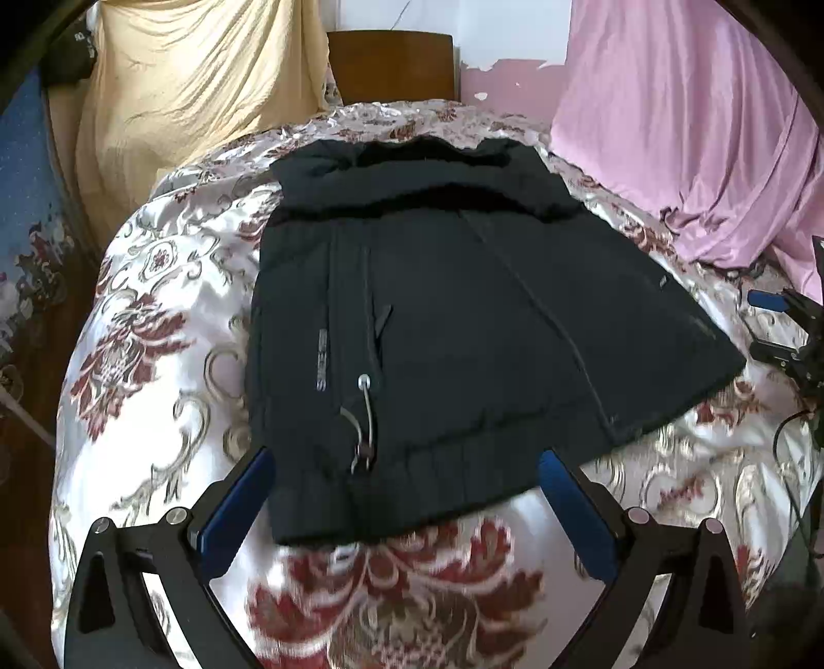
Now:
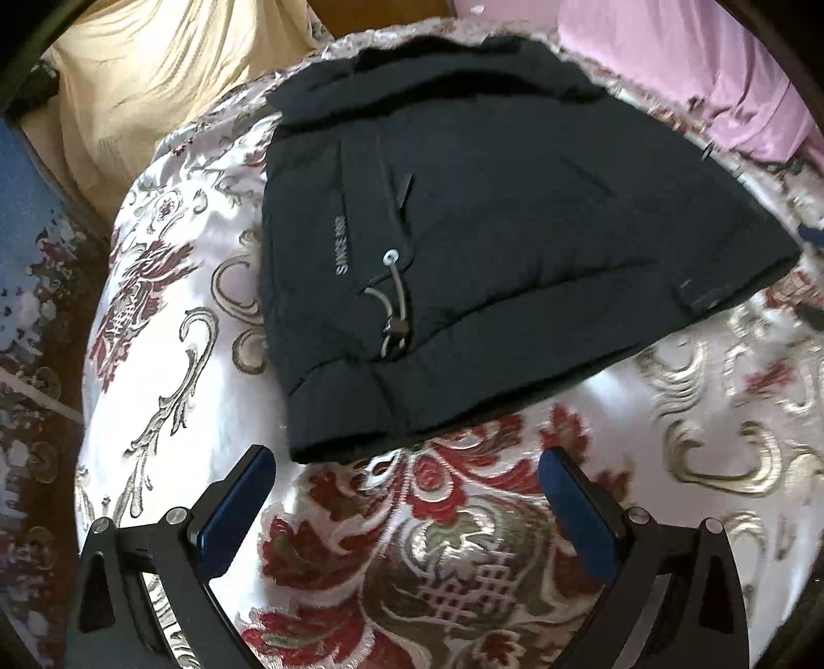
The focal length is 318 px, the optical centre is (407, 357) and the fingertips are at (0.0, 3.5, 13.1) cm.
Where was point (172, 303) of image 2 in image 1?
[166, 379]
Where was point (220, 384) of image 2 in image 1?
[211, 469]
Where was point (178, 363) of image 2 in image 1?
[172, 440]
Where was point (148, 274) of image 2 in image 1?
[140, 333]
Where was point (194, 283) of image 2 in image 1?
[188, 364]
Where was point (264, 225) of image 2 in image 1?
[254, 316]
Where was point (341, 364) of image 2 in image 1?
[316, 475]
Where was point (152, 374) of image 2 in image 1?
[145, 444]
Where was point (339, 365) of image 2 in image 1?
[314, 475]
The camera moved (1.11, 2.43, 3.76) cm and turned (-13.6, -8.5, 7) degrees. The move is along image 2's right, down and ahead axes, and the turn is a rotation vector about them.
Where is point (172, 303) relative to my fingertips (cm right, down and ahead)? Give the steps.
In image 1: (166, 379)
Lens distortion: large, but it mostly cancels out here
Without the rotation = (166, 379) rotated by (13.6, 8.5, -7) degrees = (232, 329)
Disparity in x = 232 - 172 = 60 px
Pixels from centre = 232 - 407 = -175 px
Depth = (focal length * move right - pixels from centre * move ahead) / disparity = (318 * 1.11 - (-175) * 3.76) / 60 = (352.98 - (-658)) / 60 = 1010.98 / 60 = 16.8 cm
Right of the camera: about -15.8 cm
Down from the camera: about -3.6 cm
From the fingertips = (right, down, depth) - fingertips = (-15.8, -3.6, 16.8) - (0.0, 3.5, 13.1) = (-15.8, -7.1, 3.7) cm
Is that point where the fingertips would close? no
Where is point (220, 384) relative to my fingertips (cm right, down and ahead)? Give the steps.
In image 1: (211, 469)
Lens distortion: too large to triangulate
Depth by eye: about 13.7 cm
Right of the camera: about -9.3 cm
Down from the camera: about 1.3 cm
From the fingertips = (right, down, depth) - fingertips = (-9.3, 1.3, 13.7) - (0.0, 3.5, 13.1) = (-9.3, -2.2, 0.6) cm
Is that point where the fingertips would close? no
